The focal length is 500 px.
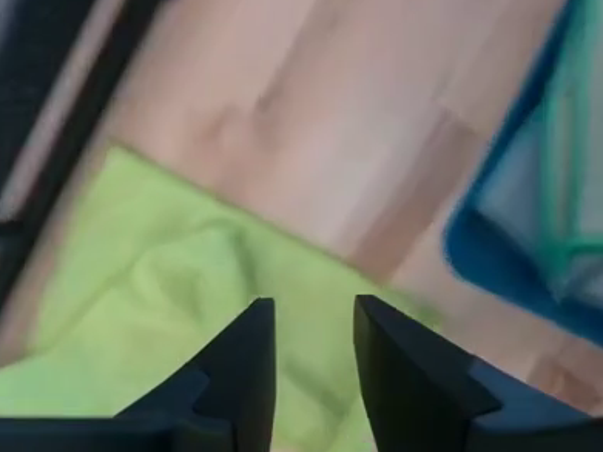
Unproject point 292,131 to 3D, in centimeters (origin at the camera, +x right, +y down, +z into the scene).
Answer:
(-0.7, -6.0, 31.9)

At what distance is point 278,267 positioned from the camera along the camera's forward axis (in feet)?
1.062

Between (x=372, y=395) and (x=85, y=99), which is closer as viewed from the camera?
(x=372, y=395)

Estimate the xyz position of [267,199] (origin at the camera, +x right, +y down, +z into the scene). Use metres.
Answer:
(-0.023, -0.017, 0.325)

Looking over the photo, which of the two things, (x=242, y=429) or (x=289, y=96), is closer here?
(x=242, y=429)

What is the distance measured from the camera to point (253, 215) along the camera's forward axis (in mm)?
328

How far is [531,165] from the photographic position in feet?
0.888

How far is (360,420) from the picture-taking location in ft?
1.035

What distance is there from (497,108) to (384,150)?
2.59 inches

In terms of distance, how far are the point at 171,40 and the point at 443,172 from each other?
0.198 metres

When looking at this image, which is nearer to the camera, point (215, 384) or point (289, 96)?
point (215, 384)

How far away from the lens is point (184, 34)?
0.332 meters

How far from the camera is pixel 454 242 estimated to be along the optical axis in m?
0.242

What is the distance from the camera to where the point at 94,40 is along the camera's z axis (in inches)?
12.97

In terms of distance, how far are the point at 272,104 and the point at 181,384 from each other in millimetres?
274

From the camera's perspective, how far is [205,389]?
64mm

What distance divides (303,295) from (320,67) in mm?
144
